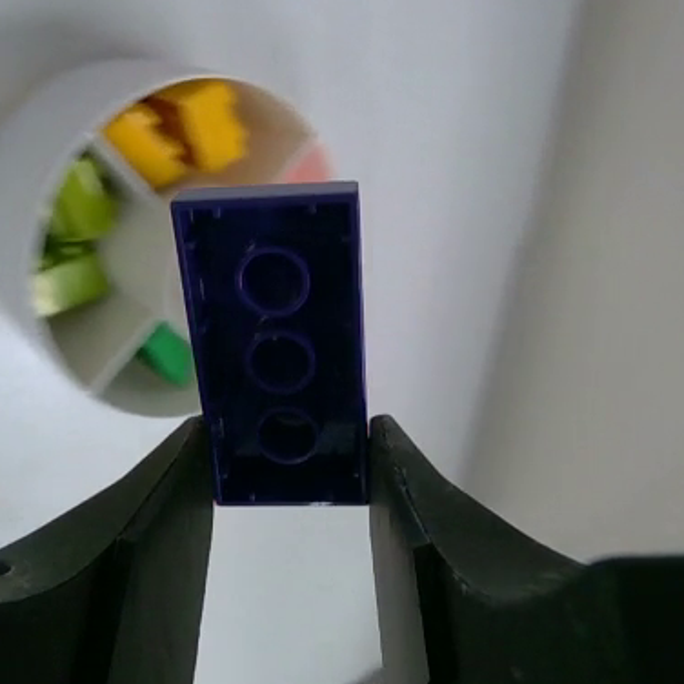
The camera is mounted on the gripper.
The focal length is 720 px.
Project the centers of the dark purple lego near 268,255 and the yellow lego near 151,151 onto the image's horizontal axis. Which end of the resulting interval, right or left, comes from the yellow lego near 151,151? left
Someone behind the camera has a finger on the dark purple lego near 268,255. Should I tell them to slide it right or left to reach the yellow lego near 151,151? left
Suppose someone insists the yellow lego near 151,151 is not closer to the camera than the dark purple lego near 268,255. Are they right or wrong? right
